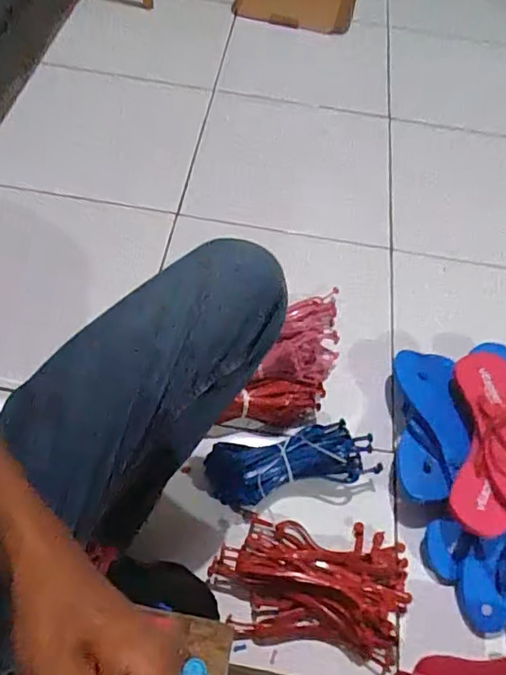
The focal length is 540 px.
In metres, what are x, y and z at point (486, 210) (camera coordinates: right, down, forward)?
(0.578, -0.314, 1.325)

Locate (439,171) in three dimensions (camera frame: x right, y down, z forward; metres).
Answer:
(0.436, -0.387, 1.251)

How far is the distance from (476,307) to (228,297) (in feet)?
2.408

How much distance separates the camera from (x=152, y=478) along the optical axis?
0.524m

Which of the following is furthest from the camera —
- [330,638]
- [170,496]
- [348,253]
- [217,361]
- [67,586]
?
[348,253]

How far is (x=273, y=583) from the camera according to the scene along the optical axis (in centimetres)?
63.2

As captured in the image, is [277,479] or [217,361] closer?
[217,361]

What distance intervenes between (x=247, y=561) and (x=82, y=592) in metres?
0.397

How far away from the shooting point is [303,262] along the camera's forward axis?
1032 millimetres

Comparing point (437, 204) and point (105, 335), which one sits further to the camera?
point (437, 204)

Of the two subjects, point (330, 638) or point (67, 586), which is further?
point (330, 638)

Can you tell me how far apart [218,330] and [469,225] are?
1086 mm

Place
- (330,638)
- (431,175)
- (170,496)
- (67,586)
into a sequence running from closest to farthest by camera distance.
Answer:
(67,586)
(330,638)
(170,496)
(431,175)

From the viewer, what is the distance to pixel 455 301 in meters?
1.060

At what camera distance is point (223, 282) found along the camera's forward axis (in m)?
0.490

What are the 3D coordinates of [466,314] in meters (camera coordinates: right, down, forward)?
(0.428, -0.046, 1.072)

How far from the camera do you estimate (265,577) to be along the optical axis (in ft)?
2.077

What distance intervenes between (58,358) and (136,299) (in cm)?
8.9

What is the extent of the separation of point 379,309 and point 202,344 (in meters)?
0.657

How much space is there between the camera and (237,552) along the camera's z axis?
0.648m

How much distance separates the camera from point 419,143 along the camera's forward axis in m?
1.205

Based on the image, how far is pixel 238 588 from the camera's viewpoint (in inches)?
25.41

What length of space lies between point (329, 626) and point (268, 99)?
107.0cm
